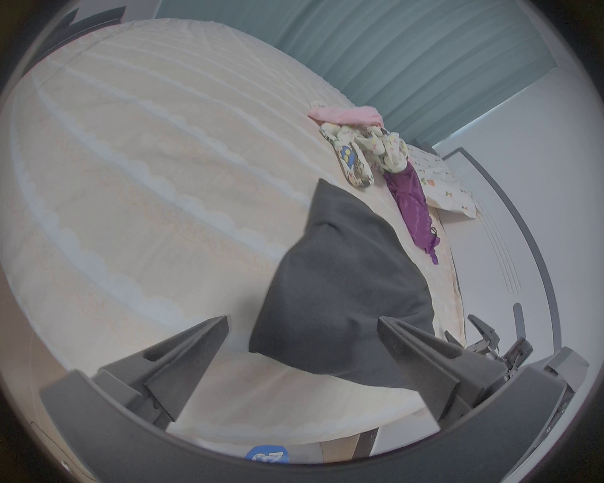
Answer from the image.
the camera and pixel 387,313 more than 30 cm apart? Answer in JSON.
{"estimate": false}
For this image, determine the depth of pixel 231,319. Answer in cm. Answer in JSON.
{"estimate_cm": 9.8}
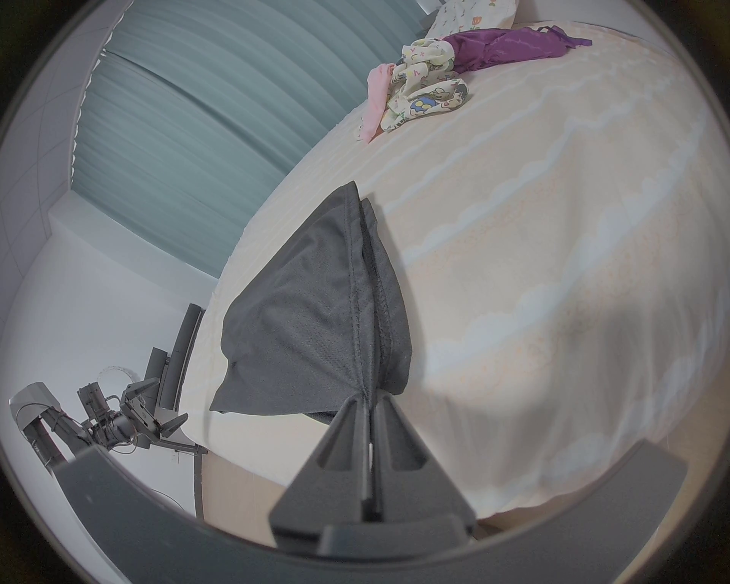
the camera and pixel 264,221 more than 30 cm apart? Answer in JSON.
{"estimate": true}
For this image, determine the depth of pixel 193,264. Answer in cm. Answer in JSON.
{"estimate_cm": 194.2}
